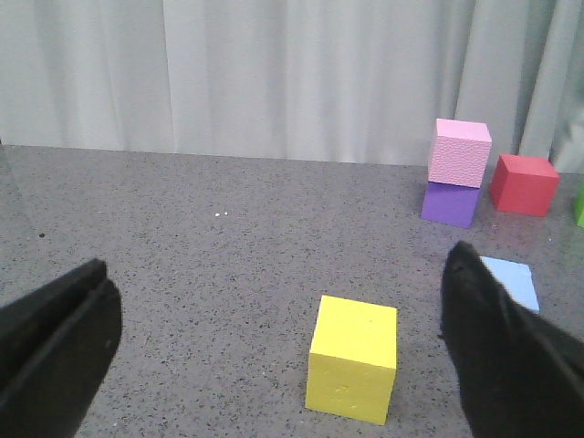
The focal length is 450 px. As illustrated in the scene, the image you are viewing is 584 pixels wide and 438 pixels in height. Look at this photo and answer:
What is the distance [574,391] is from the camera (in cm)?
6.3

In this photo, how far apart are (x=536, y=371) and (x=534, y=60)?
27.12 inches

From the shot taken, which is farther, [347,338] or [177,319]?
[177,319]

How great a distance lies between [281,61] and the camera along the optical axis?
0.67 metres

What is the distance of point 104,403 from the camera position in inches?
13.47

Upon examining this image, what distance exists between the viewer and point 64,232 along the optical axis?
0.54 m

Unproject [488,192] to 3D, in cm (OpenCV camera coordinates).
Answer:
(28.4, -0.8, 65.2)

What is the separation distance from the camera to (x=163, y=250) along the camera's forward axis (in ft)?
1.68

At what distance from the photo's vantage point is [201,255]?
1.659ft

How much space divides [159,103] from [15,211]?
0.26 meters

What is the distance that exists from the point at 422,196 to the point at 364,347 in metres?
0.37

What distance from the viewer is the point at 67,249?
20.01 inches

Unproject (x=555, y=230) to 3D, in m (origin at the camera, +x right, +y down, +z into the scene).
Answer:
(0.333, 0.040, 0.572)

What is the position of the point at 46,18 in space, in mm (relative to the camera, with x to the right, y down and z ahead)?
(-359, -262, 657)

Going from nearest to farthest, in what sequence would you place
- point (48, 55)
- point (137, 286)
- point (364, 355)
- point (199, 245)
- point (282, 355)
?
point (364, 355)
point (282, 355)
point (137, 286)
point (199, 245)
point (48, 55)

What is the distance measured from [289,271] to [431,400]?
190 millimetres

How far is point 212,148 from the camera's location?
2.419 ft

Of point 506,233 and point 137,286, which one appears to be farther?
point 506,233

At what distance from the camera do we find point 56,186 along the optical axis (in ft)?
2.08

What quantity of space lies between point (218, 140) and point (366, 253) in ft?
1.10

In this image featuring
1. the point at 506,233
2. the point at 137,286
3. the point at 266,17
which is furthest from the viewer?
the point at 266,17

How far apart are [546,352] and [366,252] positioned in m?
0.46

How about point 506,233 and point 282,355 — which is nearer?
point 282,355
